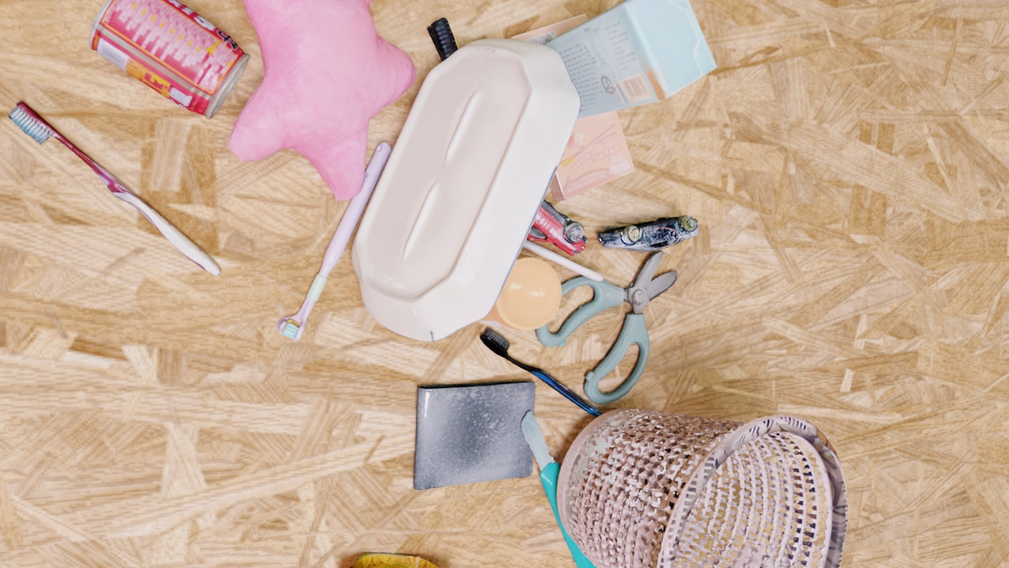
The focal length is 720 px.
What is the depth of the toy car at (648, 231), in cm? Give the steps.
Edge pixels: (601, 245), (698, 225)
True size ≈ 9.8 cm
Apparent size = √((698 − 601)² + (245 − 225)²) = 99 px
Depth = focal length × true size ÷ apparent size = 720 × 9.8 ÷ 99 = 71.3 cm
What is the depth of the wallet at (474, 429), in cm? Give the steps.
Edge pixels: (414, 452), (532, 453)
True size ≈ 11.2 cm
Apparent size = √((532 − 414)² + (453 − 452)²) = 118 px
Depth = focal length × true size ÷ apparent size = 720 × 11.2 ÷ 118 = 68.3 cm
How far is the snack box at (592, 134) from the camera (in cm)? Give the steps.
Edge pixels: (543, 26), (594, 188)
True size ≈ 16.1 cm
Apparent size = √((594 − 543)² + (188 − 26)²) = 170 px
Depth = focal length × true size ÷ apparent size = 720 × 16.1 ÷ 170 = 68.2 cm
